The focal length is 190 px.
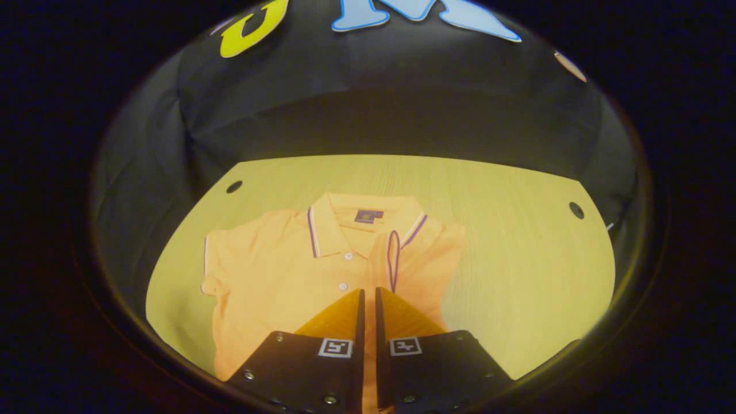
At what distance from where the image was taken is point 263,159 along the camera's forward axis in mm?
560

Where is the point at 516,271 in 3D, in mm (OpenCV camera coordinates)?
(202, 92, 179)

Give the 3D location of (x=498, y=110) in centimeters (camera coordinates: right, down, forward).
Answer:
(26.7, -23.7, 25.3)

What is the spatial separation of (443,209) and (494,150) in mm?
240

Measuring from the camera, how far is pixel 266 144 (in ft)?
1.631

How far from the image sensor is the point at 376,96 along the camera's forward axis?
0.311 meters

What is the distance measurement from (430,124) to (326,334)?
0.417 metres

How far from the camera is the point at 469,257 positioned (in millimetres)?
214

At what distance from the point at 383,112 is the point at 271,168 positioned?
14.55 inches

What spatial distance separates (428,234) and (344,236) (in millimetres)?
118

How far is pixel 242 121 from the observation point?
0.438m

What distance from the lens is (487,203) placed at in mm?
282

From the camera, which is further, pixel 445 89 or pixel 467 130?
pixel 467 130

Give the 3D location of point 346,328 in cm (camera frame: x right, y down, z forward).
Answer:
(-1.3, 7.6, 8.6)

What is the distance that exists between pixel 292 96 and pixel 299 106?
3.6 cm

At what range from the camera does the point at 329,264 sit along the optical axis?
227 mm

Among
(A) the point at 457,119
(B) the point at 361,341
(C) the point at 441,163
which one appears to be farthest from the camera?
(C) the point at 441,163

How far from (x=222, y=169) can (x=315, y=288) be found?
0.824 metres

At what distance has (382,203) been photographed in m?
0.303

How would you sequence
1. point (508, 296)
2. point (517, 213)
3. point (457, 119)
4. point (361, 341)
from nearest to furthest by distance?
point (361, 341)
point (508, 296)
point (517, 213)
point (457, 119)

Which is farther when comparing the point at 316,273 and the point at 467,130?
the point at 467,130

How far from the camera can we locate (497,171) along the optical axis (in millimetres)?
347

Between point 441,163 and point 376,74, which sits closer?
point 376,74
